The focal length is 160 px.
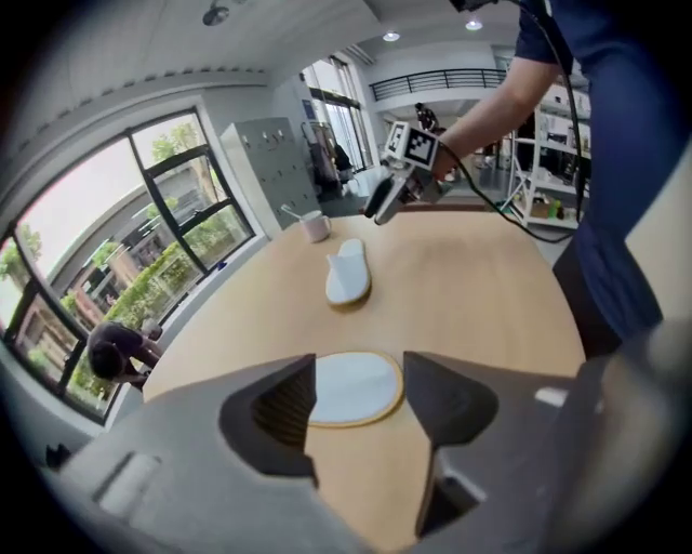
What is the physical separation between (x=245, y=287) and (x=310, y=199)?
2.22 m

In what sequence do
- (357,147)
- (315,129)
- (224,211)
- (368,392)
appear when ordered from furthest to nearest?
(357,147)
(315,129)
(224,211)
(368,392)

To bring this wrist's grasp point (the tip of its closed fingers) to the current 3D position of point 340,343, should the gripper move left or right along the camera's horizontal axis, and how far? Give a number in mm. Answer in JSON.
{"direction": "left", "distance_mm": 29}

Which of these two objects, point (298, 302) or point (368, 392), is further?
point (298, 302)

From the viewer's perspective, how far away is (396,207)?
28.5 centimetres

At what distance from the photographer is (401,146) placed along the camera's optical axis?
0.723ft

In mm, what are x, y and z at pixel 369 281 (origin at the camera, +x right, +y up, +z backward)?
(36, -17, -344)

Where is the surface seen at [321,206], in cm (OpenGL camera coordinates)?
(-60.7, 133.5, -303.6)

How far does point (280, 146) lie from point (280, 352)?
8.022 feet

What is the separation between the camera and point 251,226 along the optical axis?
2218 millimetres

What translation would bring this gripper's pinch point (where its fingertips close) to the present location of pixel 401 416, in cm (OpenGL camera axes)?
(5.4, -12.6, -5.3)

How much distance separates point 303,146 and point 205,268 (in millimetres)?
2515

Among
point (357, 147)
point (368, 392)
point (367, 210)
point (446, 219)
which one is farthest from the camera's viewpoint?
point (357, 147)

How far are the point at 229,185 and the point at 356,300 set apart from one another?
2601 millimetres

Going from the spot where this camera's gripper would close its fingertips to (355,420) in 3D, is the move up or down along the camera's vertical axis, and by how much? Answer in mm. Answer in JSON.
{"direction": "down", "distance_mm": 130}

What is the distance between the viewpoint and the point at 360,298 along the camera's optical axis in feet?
1.09

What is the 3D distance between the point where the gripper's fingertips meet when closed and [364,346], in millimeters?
156

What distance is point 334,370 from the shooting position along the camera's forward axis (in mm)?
214

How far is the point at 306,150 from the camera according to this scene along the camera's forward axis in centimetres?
246.6

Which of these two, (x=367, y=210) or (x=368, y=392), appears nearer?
(x=368, y=392)

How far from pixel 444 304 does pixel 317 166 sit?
3.19 meters

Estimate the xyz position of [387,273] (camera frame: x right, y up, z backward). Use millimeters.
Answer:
(80, 2, -366)

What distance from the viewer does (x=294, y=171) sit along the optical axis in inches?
78.43

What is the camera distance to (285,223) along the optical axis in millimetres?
2022

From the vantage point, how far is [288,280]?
452 mm

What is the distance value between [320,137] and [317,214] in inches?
112.85

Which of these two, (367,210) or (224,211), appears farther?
(224,211)
